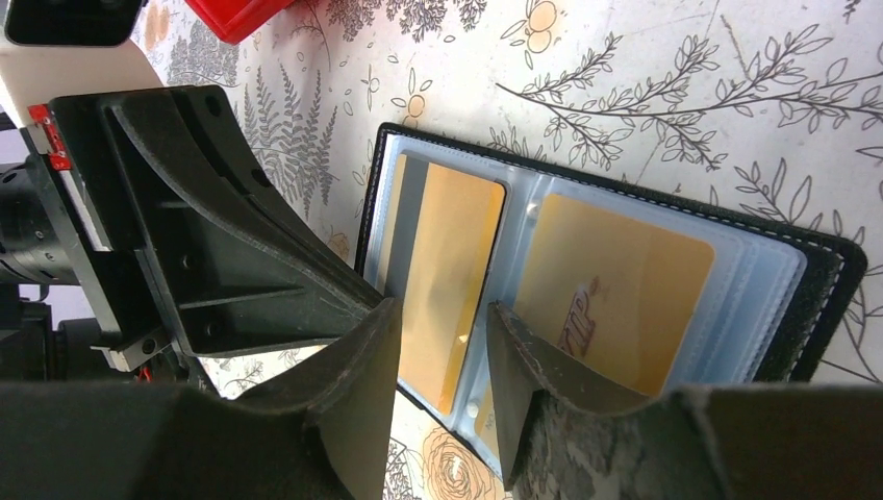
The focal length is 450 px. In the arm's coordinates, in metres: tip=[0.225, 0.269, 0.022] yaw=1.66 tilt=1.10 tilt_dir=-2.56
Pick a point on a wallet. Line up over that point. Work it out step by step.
Wallet: pixel (685, 292)
Spot straight below the gripper: (467, 308)
Gap right in the image ≈ 0.071 m
Gap up in the image ≈ 0.008 m
Image right, in the arm's axes = (cos(yaw), sin(yaw)) = (cos(1.66), sin(1.66)) = (-0.089, 0.996)
Image up, in the arm's axes = (-sin(yaw), cos(yaw)) = (-0.996, -0.089)
Move = gap right * image right + gap up * image up = 0.071 * (-0.089, 0.996) + 0.008 * (-0.996, -0.089) = (-0.014, 0.070) m
New position = tip + move = (0.225, 0.269) + (-0.014, 0.070) = (0.211, 0.339) m
Length of the move = sqrt((-0.014)^2 + 0.070^2) = 0.071 m
Already lined up (within 0.02 m)? 0.071 >= 0.02, so no
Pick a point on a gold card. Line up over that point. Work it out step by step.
Gold card: pixel (617, 271)
Spot straight below the gripper: (467, 308)
Gap right in the image ≈ 0.054 m
Gap up in the image ≈ 0.012 m
Image right, in the arm's axes = (cos(yaw), sin(yaw)) = (cos(1.66), sin(1.66)) = (-0.089, 0.996)
Image up, in the arm's axes = (-sin(yaw), cos(yaw)) = (-0.996, -0.089)
Move = gap right * image right + gap up * image up = 0.054 * (-0.089, 0.996) + 0.012 * (-0.996, -0.089) = (-0.017, 0.053) m
New position = tip + move = (0.225, 0.269) + (-0.017, 0.053) = (0.208, 0.322) m
Length of the move = sqrt((-0.017)^2 + 0.053^2) = 0.056 m
Already lined up (within 0.02 m)? 0.056 >= 0.02, so no
